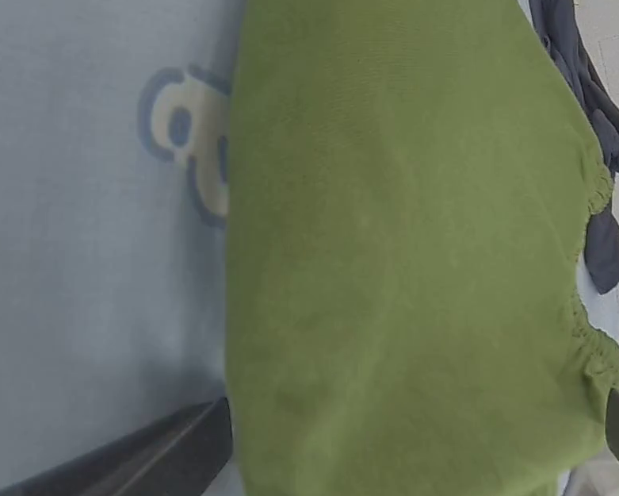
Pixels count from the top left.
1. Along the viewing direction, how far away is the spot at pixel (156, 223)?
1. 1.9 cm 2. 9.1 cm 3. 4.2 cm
2. 9.1 cm
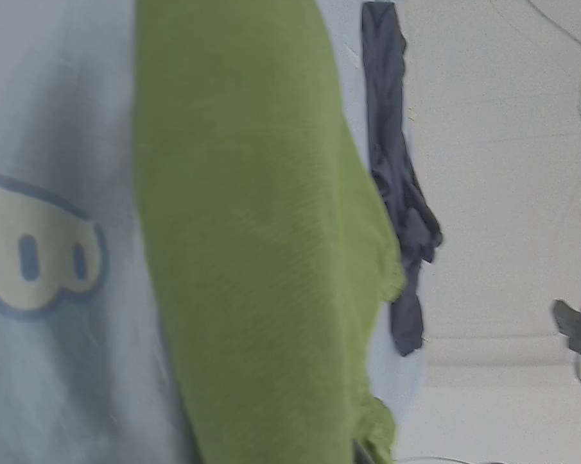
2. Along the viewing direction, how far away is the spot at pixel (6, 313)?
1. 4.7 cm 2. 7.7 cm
2. 7.7 cm
